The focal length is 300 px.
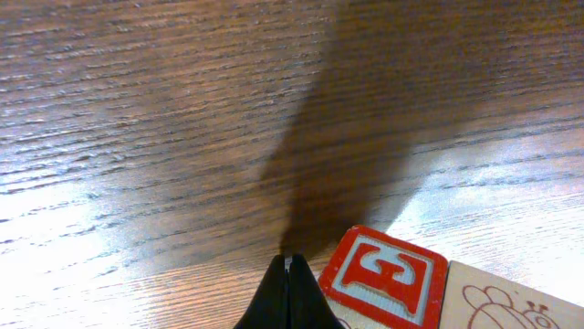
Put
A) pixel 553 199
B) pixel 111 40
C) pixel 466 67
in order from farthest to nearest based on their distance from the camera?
pixel 553 199 → pixel 466 67 → pixel 111 40

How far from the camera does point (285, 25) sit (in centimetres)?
6.4

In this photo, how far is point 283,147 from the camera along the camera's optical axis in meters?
0.079

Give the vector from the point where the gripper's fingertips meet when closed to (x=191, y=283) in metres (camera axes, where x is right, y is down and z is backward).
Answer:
(-0.032, 0.005, 0.000)

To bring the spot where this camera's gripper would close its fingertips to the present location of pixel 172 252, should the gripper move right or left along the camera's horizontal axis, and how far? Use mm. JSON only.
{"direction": "left", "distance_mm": 35}

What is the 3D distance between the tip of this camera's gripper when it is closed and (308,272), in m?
0.018

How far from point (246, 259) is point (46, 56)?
0.237 feet

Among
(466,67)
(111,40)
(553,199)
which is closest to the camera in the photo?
(111,40)

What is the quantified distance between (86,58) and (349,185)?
0.235 feet

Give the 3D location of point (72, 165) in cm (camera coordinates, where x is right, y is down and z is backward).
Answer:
(-5.2, 0.0, -6.9)

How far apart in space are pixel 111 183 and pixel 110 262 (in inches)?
1.07

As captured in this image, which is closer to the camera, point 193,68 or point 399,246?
point 193,68

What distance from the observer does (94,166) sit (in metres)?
0.070

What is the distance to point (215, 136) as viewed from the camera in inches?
2.88

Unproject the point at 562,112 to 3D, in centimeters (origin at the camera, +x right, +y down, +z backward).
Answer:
(8.7, -1.7, -9.5)

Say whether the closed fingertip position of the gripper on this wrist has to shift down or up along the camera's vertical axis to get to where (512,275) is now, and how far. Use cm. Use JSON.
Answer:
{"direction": "down", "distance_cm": 1.8}

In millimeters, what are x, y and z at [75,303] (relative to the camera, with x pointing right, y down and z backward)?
(-66, 42, -89)

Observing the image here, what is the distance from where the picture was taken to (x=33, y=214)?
7.2 cm

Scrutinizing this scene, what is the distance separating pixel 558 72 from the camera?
0.087m

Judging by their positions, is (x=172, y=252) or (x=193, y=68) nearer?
(x=193, y=68)

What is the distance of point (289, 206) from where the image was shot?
8.9 centimetres

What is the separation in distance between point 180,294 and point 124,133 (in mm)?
57

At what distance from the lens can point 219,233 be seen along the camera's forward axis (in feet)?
0.289

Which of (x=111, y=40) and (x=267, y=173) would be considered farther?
(x=267, y=173)

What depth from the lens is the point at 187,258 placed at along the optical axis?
0.295 ft

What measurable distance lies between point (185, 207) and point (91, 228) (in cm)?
2.5

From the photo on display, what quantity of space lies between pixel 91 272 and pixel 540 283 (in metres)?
0.197
